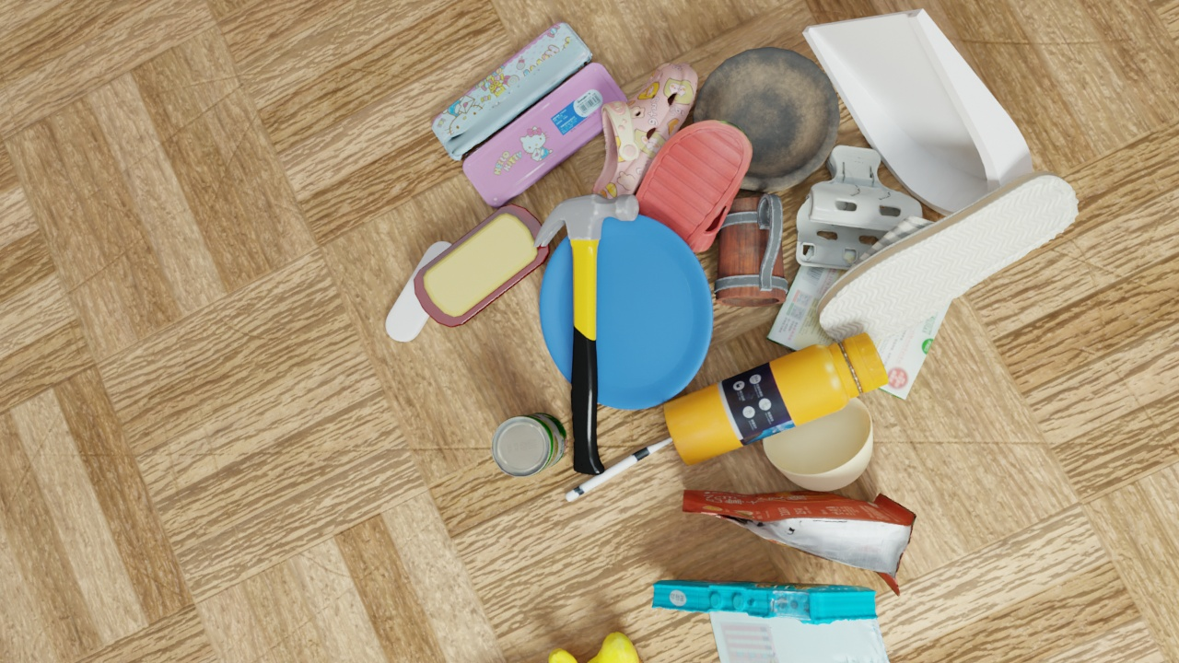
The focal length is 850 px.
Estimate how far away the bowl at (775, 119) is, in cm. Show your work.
Edges: (730, 57), (813, 172)
Real size across the line of sight: about 16.3 cm
Apparent size = sqrt((813 - 730)^2 + (172 - 57)^2) = 142 px
Depth = focal length * real size / apparent size = 850 * 16.3 / 142 = 97.6 cm
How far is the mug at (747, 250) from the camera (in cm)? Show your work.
Edges: (744, 196), (752, 306)
Real size across the line of sight: about 12.4 cm
Apparent size = sqrt((752 - 744)^2 + (306 - 196)^2) = 110 px
Depth = focal length * real size / apparent size = 850 * 12.4 / 110 = 95.8 cm
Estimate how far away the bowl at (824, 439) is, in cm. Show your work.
Edges: (771, 464), (871, 419)
Real size across the line of sight: about 12.1 cm
Apparent size = sqrt((871 - 771)^2 + (464 - 419)^2) = 110 px
Depth = focal length * real size / apparent size = 850 * 12.1 / 110 = 93.5 cm
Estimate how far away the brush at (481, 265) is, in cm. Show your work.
Edges: (423, 309), (538, 220)
Real size across the line of sight: about 17.3 cm
Apparent size = sqrt((538 - 423)^2 + (309 - 220)^2) = 145 px
Depth = focal length * real size / apparent size = 850 * 17.3 / 145 = 101.4 cm
